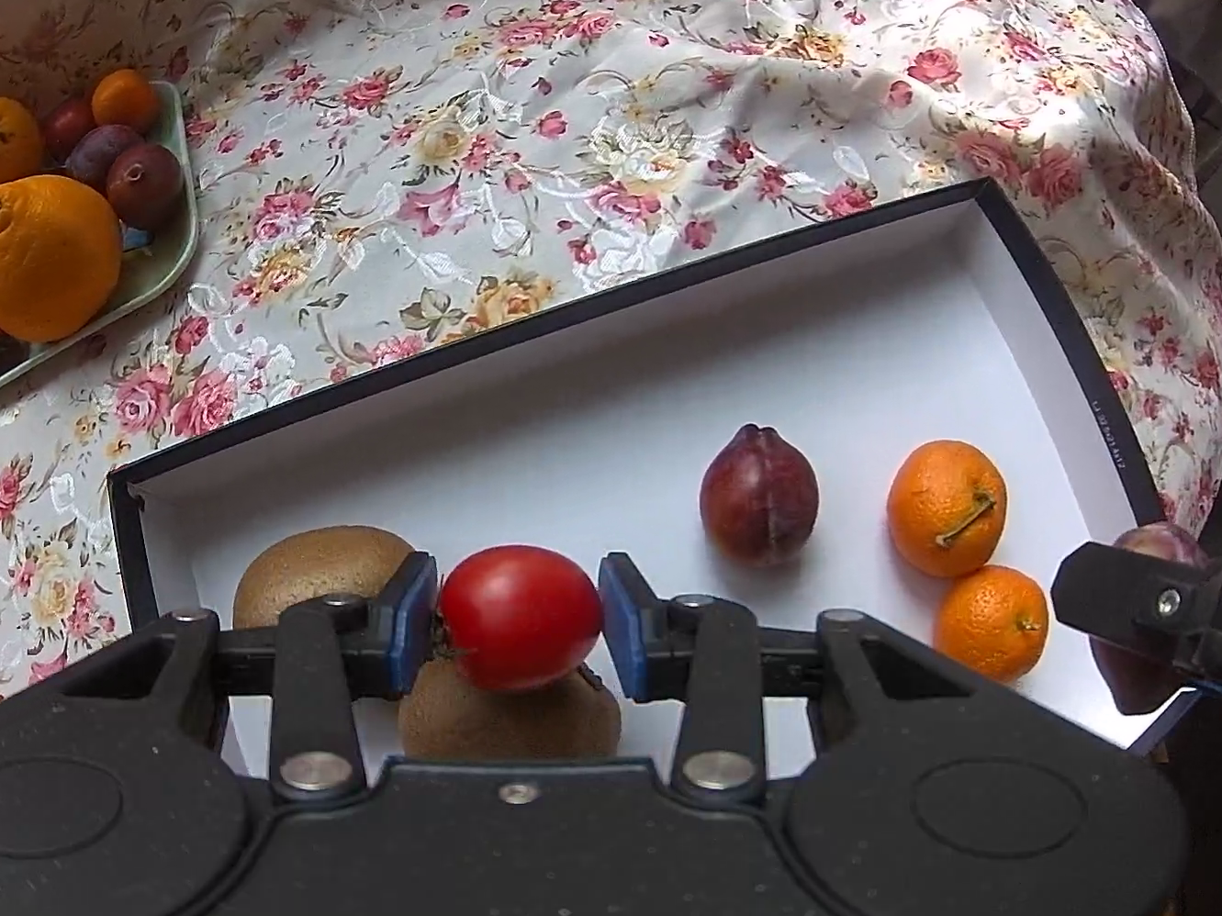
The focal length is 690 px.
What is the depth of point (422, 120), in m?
0.269
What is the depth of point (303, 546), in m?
0.172
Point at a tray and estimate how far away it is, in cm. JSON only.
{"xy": [165, 269], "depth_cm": 25.3}
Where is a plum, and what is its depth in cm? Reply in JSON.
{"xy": [757, 496], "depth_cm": 17.7}
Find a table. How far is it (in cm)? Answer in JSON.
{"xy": [514, 85], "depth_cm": 27.2}
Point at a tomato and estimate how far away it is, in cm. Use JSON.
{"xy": [514, 615], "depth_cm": 12.7}
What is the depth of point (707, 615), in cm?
9.8
